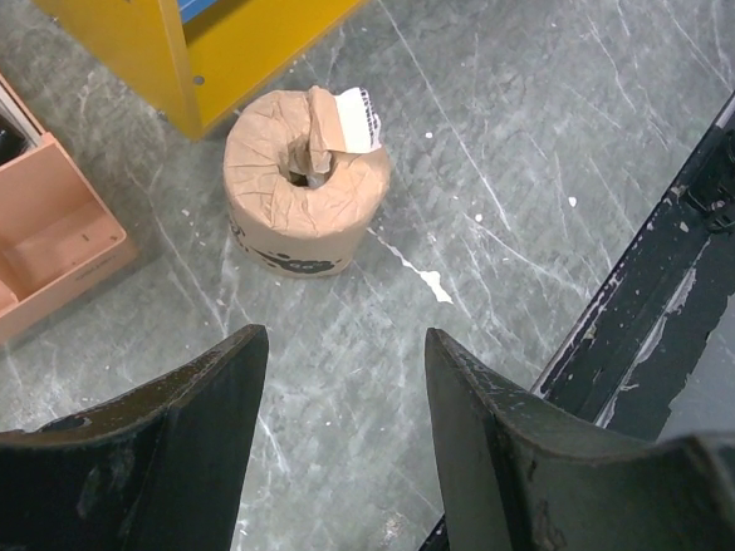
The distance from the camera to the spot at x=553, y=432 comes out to 72 mm.
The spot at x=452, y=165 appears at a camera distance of 479 mm.
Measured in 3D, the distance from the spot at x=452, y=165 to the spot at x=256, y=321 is 239 mm.
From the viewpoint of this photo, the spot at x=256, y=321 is 401 mm away.
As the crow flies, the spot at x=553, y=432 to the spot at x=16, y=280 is 408 mm.
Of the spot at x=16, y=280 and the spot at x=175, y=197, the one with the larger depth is the spot at x=175, y=197.
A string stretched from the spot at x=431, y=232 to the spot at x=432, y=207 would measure 25 mm.
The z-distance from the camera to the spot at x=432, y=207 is 462 mm.
